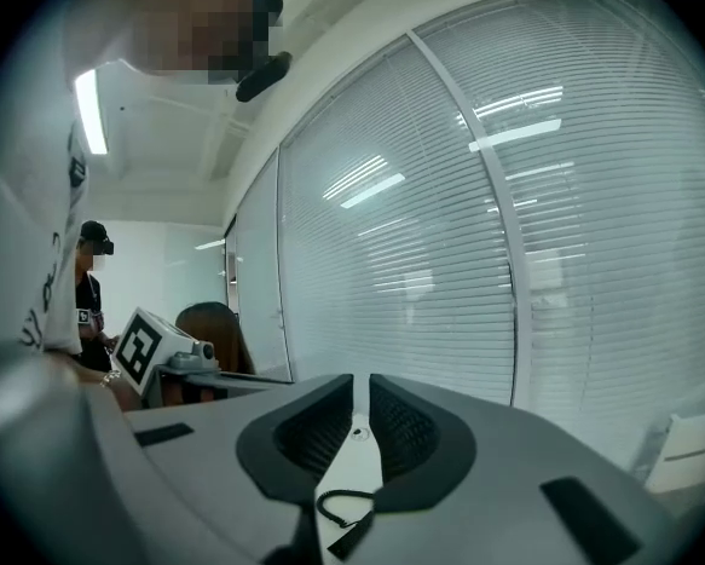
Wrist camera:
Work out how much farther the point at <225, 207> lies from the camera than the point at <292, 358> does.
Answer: ~143.5 cm
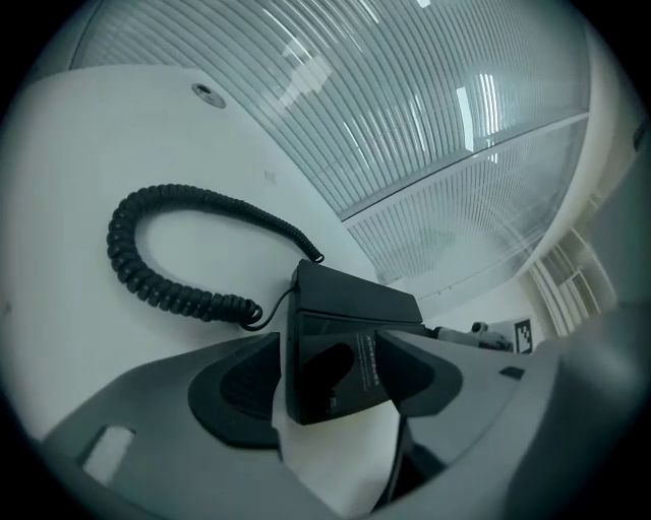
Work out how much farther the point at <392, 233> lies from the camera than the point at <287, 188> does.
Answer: ~32.2 cm
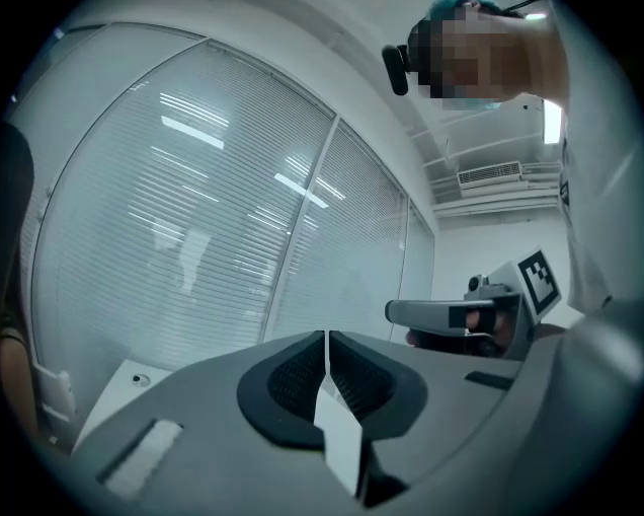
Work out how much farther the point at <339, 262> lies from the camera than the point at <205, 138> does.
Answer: ~40.4 cm
